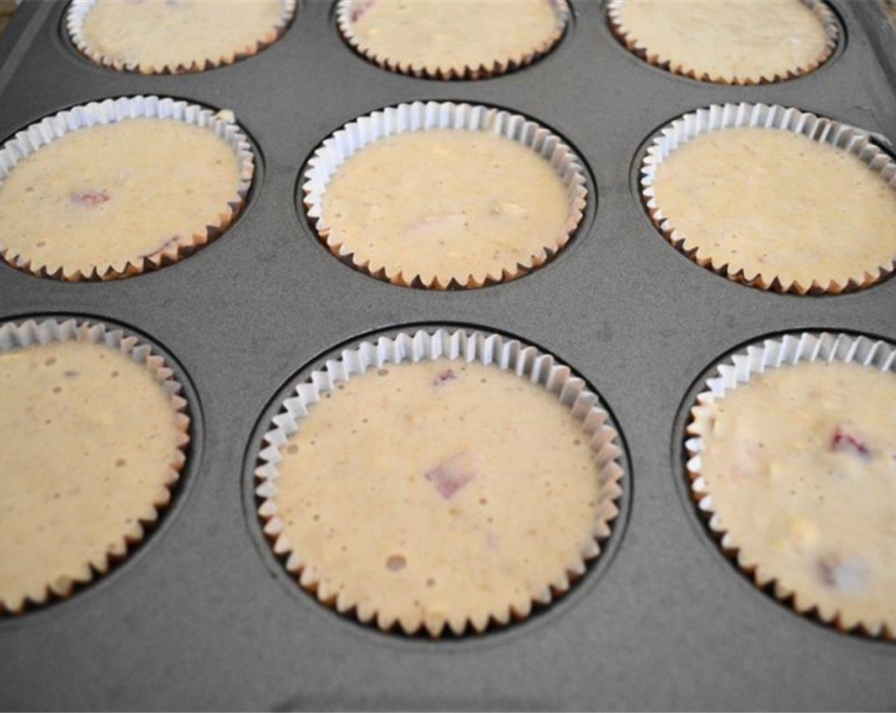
Q1. Work out how far the pale muffin batter at pixel (440, 494) is from the camera's viewpoint. Use cm. No need to be exact. Leave out the unit.
A1. 26

Q2. closer one? the white paper cupcake liner at pixel (425, 352) / the surface at (815, 127)
A2. white paper cupcake liner at pixel (425, 352)

Q3. Which is nearer in depth, the surface at (590, 139) or the surface at (636, 553)?
A3. surface at (636, 553)

Q4. Distance of the pink fruit chunk at pixel (454, 473) from the lens (cm)? No need to be exact. Leave out the unit.
A4. 26

Q5. At what distance from the camera does the surface at (674, 195) appear (cm)? No need to be exact. Leave out the unit.
A5. 30

